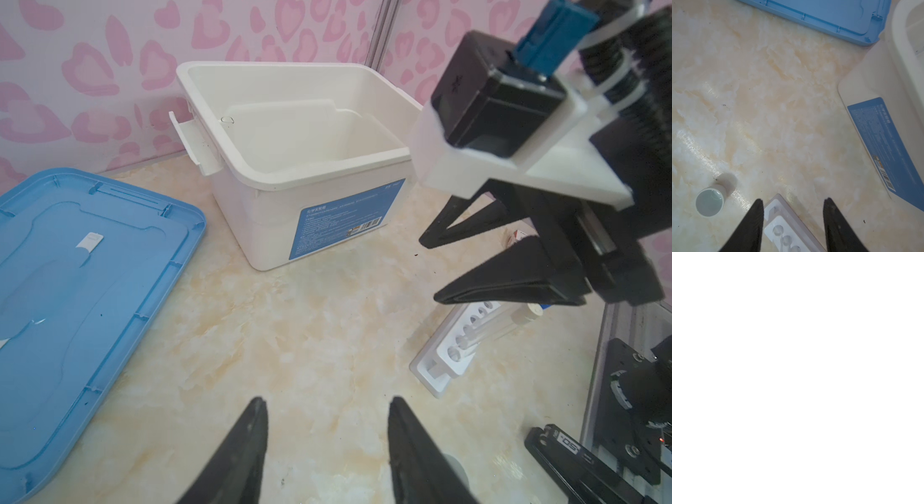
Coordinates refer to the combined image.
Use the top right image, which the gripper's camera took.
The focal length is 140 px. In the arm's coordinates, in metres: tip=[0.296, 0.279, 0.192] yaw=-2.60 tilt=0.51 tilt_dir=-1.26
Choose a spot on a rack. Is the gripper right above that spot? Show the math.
Rack: at (783, 227)
Going straight down, the gripper lands at: (779, 156)
Error right in the image ~ 0.005 m
Error up in the image ~ -0.099 m
Image right, in the arm's axes = (cos(yaw), sin(yaw)) = (cos(-2.60), sin(-2.60)) = (-0.857, -0.516)
Image up, in the arm's axes = (-sin(yaw), cos(yaw)) = (0.516, -0.857)
Move = error right * image right + error up * image up = 0.005 * (-0.857, -0.516) + (-0.099) * (0.516, -0.857) = (-0.055, 0.082) m
Goal = tip + move = (0.296, 0.279) + (-0.055, 0.082) = (0.241, 0.361) m
Distance to move = sqrt((-0.055)**2 + 0.082**2) = 0.099 m
Lined up (within 0.02 m)? 0.099 >= 0.02, so no
